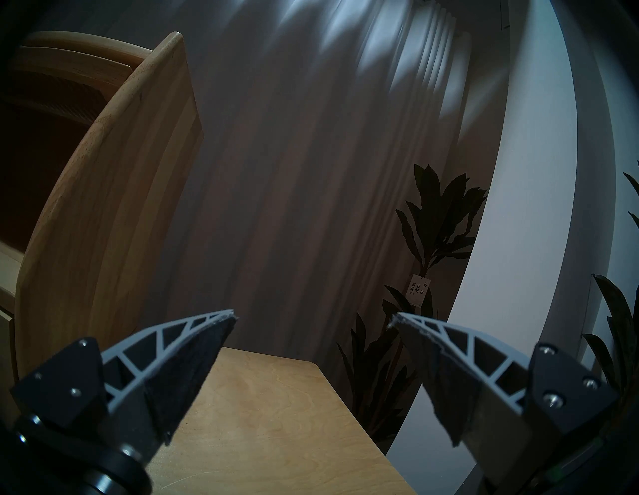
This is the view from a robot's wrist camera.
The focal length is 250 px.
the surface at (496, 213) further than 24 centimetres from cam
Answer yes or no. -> Yes.
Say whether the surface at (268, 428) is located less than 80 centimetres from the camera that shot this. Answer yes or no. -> Yes.
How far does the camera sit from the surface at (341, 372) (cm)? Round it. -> 125 centimetres.
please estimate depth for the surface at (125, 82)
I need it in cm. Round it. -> 15 centimetres.
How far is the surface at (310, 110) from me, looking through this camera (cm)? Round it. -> 110 centimetres.
